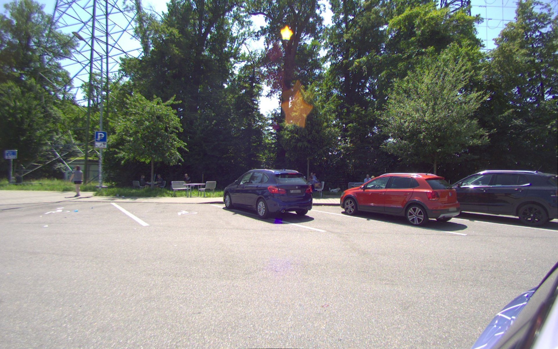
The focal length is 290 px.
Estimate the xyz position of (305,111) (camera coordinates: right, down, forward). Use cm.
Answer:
(198, -378, 1905)

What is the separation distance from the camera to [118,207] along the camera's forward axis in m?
11.5

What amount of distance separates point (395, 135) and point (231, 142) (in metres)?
14.2

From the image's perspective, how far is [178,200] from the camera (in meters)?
14.3

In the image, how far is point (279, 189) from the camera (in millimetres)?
8903

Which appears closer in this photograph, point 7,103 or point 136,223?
point 136,223

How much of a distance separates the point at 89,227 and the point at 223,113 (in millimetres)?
23867

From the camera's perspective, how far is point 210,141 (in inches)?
1208

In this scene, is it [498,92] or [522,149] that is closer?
[522,149]

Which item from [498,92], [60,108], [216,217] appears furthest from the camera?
[60,108]

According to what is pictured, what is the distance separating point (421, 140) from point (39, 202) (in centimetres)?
2089

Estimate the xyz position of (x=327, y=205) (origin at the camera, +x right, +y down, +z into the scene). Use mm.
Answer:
(2283, 1448, 12662)

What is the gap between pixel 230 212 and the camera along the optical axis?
34.3 feet

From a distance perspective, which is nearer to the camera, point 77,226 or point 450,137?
point 77,226

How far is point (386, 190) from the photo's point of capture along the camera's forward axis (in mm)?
9148

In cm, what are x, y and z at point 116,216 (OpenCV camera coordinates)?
(-510, 141, 930)

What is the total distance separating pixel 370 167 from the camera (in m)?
24.4

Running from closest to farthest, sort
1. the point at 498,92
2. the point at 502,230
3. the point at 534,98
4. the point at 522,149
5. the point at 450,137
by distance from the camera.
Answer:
the point at 502,230 < the point at 450,137 < the point at 522,149 < the point at 498,92 < the point at 534,98

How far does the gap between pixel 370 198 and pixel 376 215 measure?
0.66 meters

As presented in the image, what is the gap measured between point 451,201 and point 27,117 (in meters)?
35.0

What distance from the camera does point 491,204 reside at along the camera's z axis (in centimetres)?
913

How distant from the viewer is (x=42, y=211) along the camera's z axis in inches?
412

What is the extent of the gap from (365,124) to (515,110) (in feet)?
34.4
